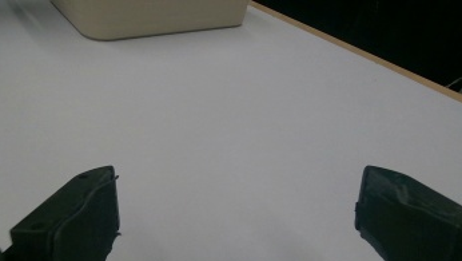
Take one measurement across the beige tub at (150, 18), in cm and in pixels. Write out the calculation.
Physical size ~ 24.3 cm
Edge pixels: (67, 20), (243, 20)
Apparent size = 243 - 67 = 176 px
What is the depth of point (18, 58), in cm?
27.9
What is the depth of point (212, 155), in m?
0.217
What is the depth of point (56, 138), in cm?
20.5
